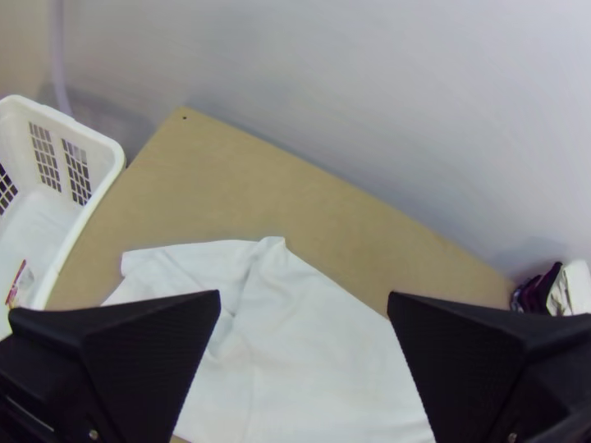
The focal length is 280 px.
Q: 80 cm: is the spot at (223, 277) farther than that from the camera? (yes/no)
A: no
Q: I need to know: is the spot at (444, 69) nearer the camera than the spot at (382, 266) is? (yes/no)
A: yes
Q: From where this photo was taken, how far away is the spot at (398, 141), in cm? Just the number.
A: 49
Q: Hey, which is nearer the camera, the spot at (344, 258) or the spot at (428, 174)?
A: spot at (344, 258)
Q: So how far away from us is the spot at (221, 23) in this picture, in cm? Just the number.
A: 37
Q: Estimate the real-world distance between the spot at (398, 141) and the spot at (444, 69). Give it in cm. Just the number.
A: 17
